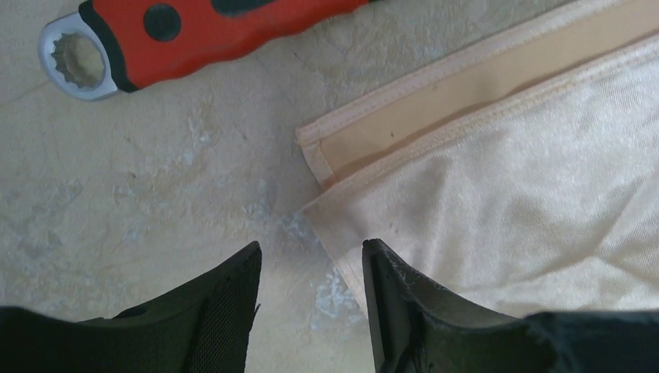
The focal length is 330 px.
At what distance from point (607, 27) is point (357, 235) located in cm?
12.8

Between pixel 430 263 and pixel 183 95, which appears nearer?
pixel 183 95

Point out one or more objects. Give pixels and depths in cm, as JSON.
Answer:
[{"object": "wrench", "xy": [194, 32], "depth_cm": 11.8}]

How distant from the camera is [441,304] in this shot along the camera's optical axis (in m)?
0.08

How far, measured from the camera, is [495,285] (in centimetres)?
16.8

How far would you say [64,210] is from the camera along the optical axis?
0.546 feet

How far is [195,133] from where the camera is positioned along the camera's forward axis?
0.15 metres

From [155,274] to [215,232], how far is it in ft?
0.15

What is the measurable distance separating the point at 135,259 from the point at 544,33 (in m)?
0.21

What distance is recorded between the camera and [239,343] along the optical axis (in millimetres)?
112

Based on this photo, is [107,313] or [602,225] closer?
[602,225]

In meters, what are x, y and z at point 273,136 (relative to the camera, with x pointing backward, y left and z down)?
(-0.146, 0.027, -0.023)

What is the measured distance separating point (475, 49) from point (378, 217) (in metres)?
0.08

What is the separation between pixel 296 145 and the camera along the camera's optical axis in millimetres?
147

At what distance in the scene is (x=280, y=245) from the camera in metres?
0.17

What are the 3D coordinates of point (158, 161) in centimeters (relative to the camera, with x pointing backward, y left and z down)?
(-15.4, 8.2, -1.3)

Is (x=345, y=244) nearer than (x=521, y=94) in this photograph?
No

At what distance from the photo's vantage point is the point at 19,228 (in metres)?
0.17
